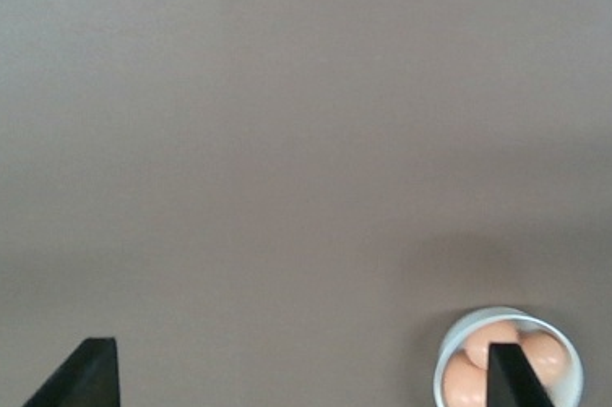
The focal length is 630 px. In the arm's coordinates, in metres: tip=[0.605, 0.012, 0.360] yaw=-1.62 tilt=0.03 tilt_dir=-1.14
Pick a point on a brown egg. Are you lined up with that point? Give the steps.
Brown egg: pixel (463, 380)
Spot straight below the gripper: (321, 154)
Offset right in the picture: about 0.112 m
Offset up in the picture: about -0.183 m
Picture right, in the arm's axes = (cos(yaw), sin(yaw)) = (cos(-1.62), sin(-1.62)) = (-0.049, -0.999)
Picture up, in the arm's axes = (-sin(yaw), cos(yaw)) = (0.999, -0.049)
Move = offset right * picture right + offset up * picture up = 0.112 * (-0.049, -0.999) + (-0.183) * (0.999, -0.049) = (-0.188, -0.103) m
New position = tip + move = (0.605, 0.012) + (-0.188, -0.103) = (0.417, -0.091) m
Length of the move = sqrt((-0.188)^2 + (-0.103)^2) = 0.214 m
Lined up (within 0.02 m)? 0.214 >= 0.02, so no
